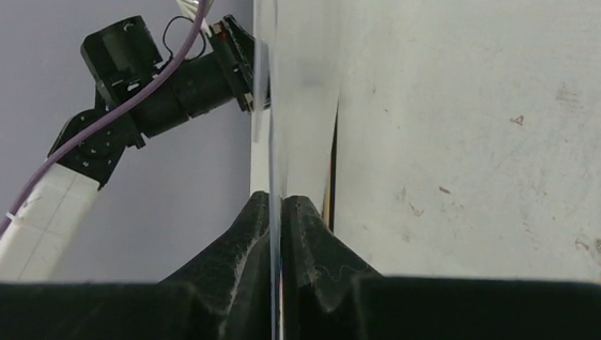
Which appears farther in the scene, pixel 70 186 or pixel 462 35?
pixel 70 186

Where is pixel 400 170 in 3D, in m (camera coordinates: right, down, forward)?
(0.094, 0.000, 0.442)

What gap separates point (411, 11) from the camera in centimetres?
40.3

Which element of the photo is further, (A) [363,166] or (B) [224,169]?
(B) [224,169]

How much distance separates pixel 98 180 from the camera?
44.8 cm

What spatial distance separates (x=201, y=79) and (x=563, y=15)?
32.5 centimetres

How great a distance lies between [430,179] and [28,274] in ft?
1.24

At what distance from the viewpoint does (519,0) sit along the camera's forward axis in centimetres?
31.4

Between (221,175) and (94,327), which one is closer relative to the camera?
(94,327)

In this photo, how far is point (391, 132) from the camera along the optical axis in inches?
17.59

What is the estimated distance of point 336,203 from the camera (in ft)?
1.79

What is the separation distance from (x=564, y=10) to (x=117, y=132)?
0.39 m

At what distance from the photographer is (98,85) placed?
450 millimetres

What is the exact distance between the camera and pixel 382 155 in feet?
1.51

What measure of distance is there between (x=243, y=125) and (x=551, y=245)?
0.53 metres

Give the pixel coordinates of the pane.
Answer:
[301,45]

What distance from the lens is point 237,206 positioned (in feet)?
2.63

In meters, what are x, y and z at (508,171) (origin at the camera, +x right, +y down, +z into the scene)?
(0.151, 0.001, 0.341)
